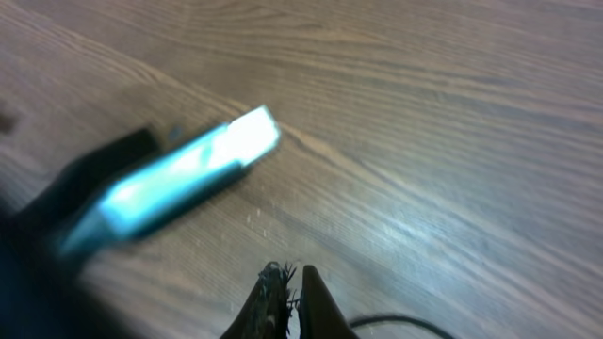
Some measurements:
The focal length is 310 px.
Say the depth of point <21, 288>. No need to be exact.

The depth is 0.30 m.

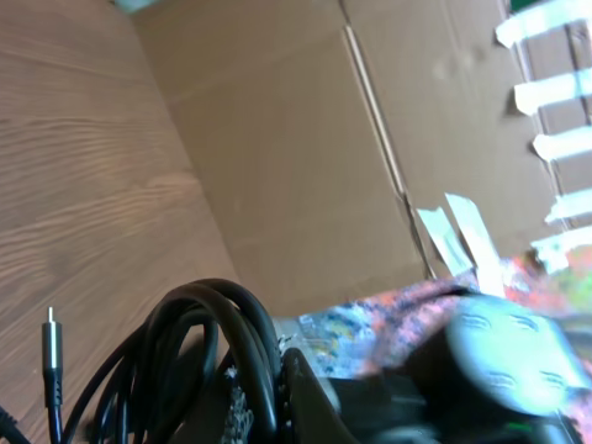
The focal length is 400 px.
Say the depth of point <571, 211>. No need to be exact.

The depth is 0.88 m.

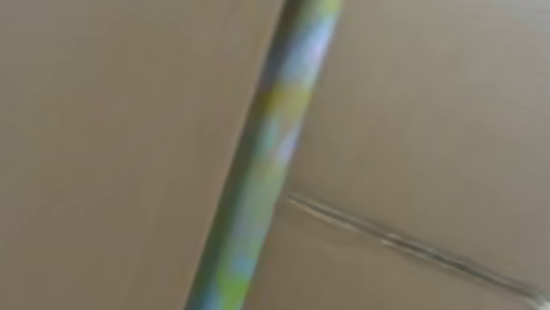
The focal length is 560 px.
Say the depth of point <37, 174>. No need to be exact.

The depth is 0.31 m.

